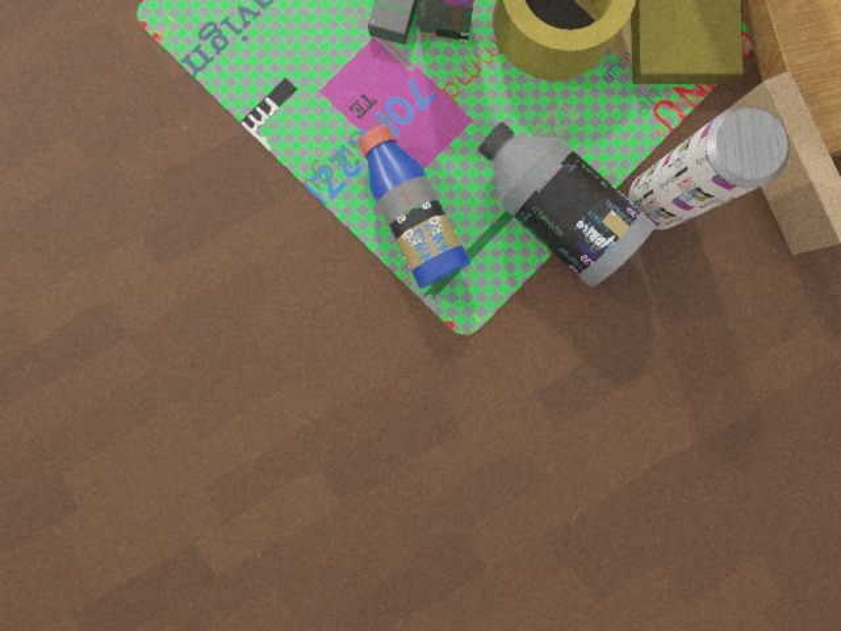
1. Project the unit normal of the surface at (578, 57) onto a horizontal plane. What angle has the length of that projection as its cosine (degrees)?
0°
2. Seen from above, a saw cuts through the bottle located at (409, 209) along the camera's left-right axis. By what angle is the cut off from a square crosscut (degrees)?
27°
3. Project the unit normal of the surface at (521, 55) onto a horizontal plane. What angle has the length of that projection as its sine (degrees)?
90°
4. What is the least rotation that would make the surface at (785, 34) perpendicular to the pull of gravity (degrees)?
1°
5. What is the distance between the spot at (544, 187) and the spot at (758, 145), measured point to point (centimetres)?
13.6 centimetres
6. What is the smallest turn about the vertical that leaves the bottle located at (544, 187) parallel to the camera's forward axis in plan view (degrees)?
47°
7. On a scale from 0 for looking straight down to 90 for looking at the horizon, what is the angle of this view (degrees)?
3°
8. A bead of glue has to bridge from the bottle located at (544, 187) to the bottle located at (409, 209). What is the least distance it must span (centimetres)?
4.3 centimetres
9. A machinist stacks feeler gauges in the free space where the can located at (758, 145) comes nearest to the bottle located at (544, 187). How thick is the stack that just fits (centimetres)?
1.0 centimetres
